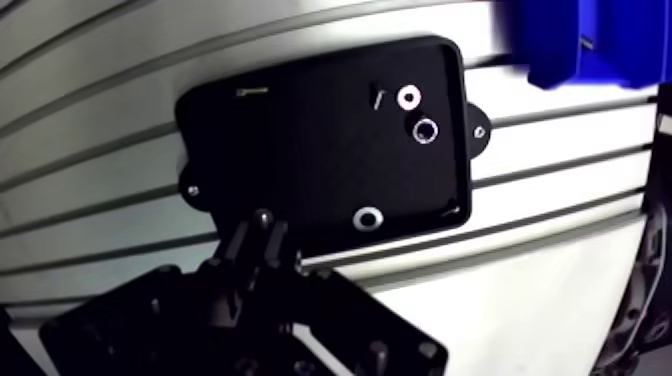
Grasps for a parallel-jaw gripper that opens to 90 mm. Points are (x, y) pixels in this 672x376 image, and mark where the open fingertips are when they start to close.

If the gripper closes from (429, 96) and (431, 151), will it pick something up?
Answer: Yes

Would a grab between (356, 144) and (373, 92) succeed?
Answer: No

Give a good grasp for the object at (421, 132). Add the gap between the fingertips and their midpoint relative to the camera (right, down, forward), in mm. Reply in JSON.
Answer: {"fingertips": [[398, 144], [441, 108]], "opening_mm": 41, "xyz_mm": [64, -52, 269]}

